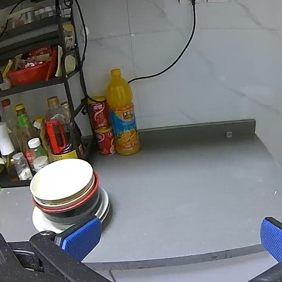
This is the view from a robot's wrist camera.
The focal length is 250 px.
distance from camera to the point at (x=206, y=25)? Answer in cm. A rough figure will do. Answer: 69 cm
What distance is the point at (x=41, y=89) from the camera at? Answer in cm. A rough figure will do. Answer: 80 cm
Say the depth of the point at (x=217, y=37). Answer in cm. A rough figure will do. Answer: 71 cm
